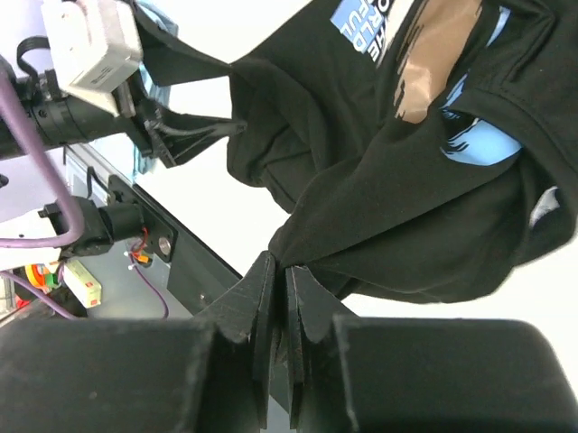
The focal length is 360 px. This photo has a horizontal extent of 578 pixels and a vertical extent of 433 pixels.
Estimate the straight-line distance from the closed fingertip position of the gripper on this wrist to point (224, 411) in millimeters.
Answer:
101

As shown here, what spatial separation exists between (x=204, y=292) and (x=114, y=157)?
0.262m

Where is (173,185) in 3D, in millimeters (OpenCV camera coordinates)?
(-174, -46, 545)

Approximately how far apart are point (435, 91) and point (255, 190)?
0.787 ft

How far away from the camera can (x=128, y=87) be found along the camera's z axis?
0.258 metres

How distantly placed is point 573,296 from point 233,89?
0.349 metres

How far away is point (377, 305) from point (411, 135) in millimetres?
193

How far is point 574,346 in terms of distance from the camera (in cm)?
26.7

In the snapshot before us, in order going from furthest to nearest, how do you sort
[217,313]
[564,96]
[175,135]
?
[175,135] → [564,96] → [217,313]

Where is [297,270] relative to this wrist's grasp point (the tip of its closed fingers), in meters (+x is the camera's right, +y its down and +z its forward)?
(0.006, 0.000, -0.030)

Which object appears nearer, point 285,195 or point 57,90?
point 57,90

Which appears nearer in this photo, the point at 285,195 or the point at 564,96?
the point at 564,96

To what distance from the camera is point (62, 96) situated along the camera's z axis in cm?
26.0

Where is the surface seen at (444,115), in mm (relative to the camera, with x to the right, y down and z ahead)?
(108, -69, 242)

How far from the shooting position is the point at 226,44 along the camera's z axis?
1.359 ft

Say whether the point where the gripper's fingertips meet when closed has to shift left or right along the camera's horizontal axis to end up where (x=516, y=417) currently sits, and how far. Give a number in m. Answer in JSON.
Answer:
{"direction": "right", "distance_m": 0.022}

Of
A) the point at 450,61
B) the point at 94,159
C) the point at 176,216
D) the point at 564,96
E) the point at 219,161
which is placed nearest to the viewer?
the point at 564,96

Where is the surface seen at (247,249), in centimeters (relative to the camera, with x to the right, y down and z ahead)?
(-5.2, 4.5, 47.2)

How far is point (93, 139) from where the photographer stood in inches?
11.34

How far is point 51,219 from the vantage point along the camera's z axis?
19.15 inches

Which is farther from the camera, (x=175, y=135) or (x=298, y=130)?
(x=298, y=130)

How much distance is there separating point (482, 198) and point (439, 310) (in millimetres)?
142

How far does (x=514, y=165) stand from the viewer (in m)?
0.228

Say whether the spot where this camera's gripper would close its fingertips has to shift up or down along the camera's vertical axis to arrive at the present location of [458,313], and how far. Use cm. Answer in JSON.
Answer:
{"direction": "down", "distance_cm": 7.0}

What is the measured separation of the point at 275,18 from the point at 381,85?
0.151 m

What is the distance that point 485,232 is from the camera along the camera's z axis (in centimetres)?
23.9

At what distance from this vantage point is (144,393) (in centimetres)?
2.9
